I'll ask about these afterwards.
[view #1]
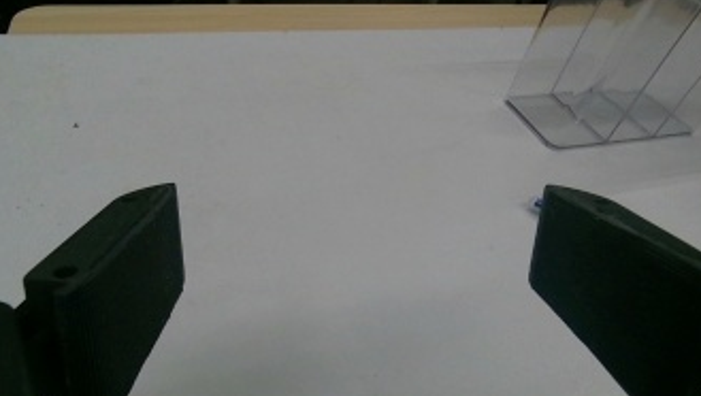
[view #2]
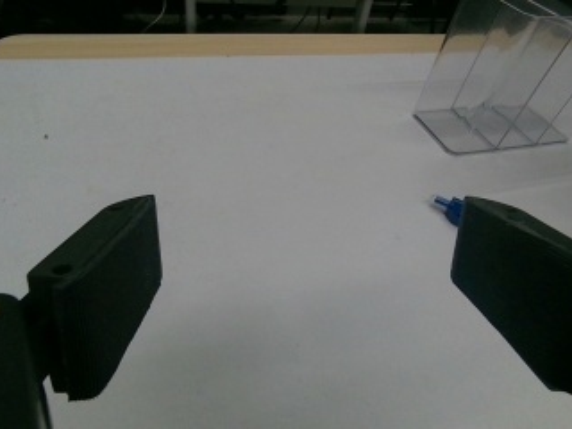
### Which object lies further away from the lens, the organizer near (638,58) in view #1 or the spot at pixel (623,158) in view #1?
The more distant is the spot at pixel (623,158) in view #1.

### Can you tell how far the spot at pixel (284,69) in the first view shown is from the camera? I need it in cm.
Looks like 32cm.

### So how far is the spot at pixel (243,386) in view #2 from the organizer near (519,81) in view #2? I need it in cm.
The distance is about 25cm.

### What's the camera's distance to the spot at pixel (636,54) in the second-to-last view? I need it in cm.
About 26cm from the camera.

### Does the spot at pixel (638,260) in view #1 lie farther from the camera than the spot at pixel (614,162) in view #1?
no

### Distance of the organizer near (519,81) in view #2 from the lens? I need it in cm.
Close to 25cm.

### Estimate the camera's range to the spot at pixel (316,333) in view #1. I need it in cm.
Approximately 18cm.

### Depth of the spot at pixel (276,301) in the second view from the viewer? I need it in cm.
It's roughly 19cm from the lens.

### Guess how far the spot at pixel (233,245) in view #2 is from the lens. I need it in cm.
Maybe 21cm.

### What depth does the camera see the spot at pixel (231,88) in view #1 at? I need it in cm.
Somewhere near 30cm.

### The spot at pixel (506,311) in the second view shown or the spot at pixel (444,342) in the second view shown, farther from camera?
The spot at pixel (444,342) in the second view shown, it's more distant.

